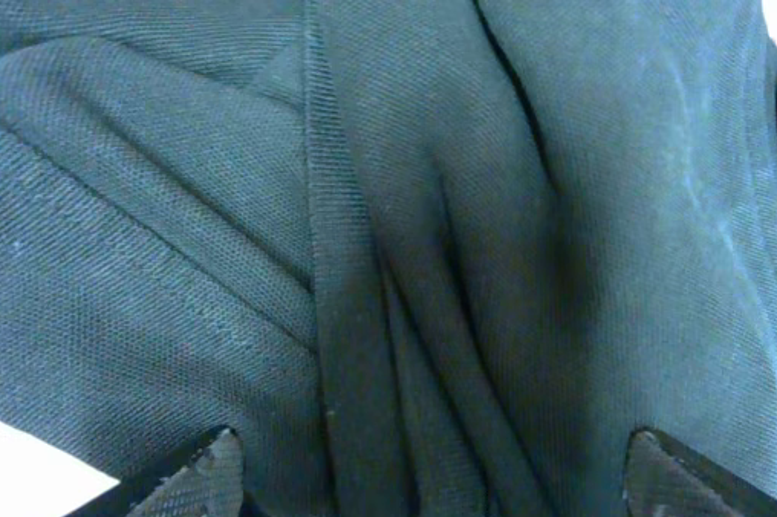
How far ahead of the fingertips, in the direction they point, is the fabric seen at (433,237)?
Something like 30 mm.

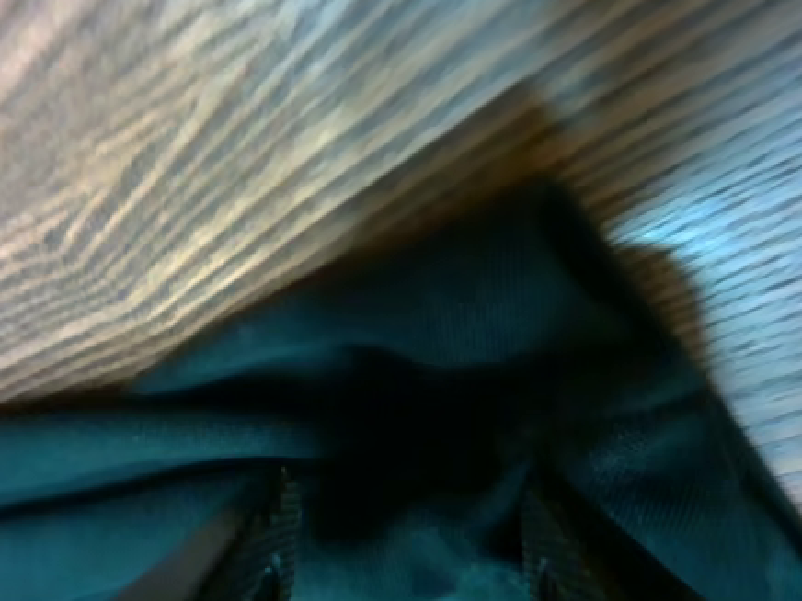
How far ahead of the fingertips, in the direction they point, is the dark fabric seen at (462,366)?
Something like 21 mm.

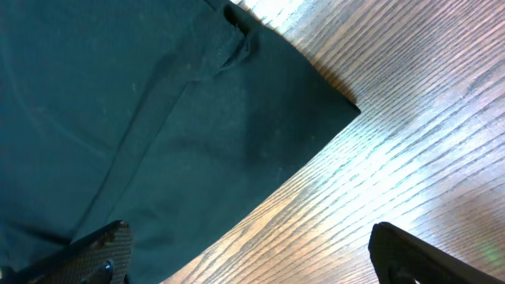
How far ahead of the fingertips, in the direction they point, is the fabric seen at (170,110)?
Something like 147 mm.

